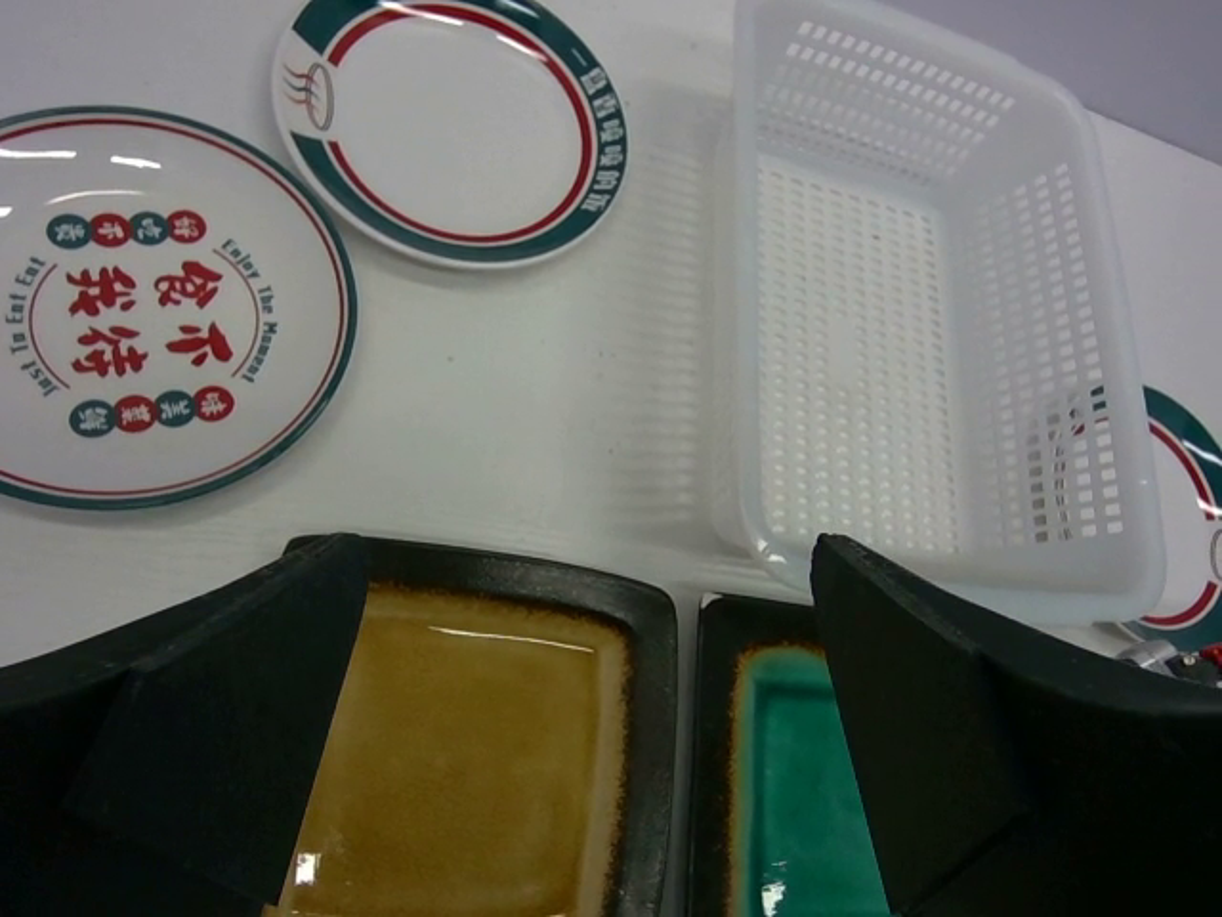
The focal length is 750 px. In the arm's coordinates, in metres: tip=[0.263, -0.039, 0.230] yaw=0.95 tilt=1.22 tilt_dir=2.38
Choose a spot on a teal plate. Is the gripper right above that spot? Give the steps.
Teal plate: pixel (778, 839)
Where the gripper would land: (443, 641)
Error right in the picture ≈ 0.177 m
Error up in the picture ≈ -0.098 m
Picture right, in the arm's axes = (cos(yaw), sin(yaw)) = (cos(0.95), sin(0.95)) = (0.582, 0.813)
Picture up, in the arm's axes = (-sin(yaw), cos(yaw)) = (-0.813, 0.582)
Move = error right × picture right + error up × picture up = 0.177 × (0.582, 0.813) + (-0.098) × (-0.813, 0.582) = (0.183, 0.087) m
New position = tip + move = (0.263, -0.039) + (0.183, 0.087) = (0.446, 0.048) m
Distance to move = √(0.183² + 0.087²) = 0.203 m
Lined up (within 0.02 m)? 0.203 ≥ 0.02, so no
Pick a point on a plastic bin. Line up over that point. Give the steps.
Plastic bin: pixel (930, 396)
Where the gripper would land: (443, 641)
Error right in the picture ≈ 0.313 m
Error up in the picture ≈ 0.167 m
Picture right, in the arm's axes = (cos(yaw), sin(yaw)) = (cos(0.95), sin(0.95)) = (0.582, 0.813)
Picture up, in the arm's axes = (-sin(yaw), cos(yaw)) = (-0.813, 0.582)
Move = error right × picture right + error up × picture up = 0.313 × (0.582, 0.813) + 0.167 × (-0.813, 0.582) = (0.046, 0.352) m
New position = tip + move = (0.263, -0.039) + (0.046, 0.352) = (0.309, 0.313) m
Distance to move = √(0.046² + 0.352²) = 0.355 m
Already lined up (within 0.02 m)? 0.355 ≥ 0.02, so no
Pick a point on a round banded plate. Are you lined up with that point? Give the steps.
Round banded plate: pixel (455, 125)
Where the gripper would land: (443, 641)
Error right in the picture ≈ -0.013 m
Error up in the picture ≈ 0.293 m
Picture right, in the arm's axes = (cos(yaw), sin(yaw)) = (cos(0.95), sin(0.95)) = (0.582, 0.813)
Picture up, in the arm's axes = (-sin(yaw), cos(yaw)) = (-0.813, 0.582)
Move = error right × picture right + error up × picture up = -0.013 × (0.582, 0.813) + 0.293 × (-0.813, 0.582) = (-0.246, 0.160) m
New position = tip + move = (0.263, -0.039) + (-0.246, 0.160) = (0.017, 0.121) m
Distance to move = √((-0.246)² + 0.160²) = 0.293 m
Lined up (within 0.02 m)? 0.293 ≥ 0.02, so no
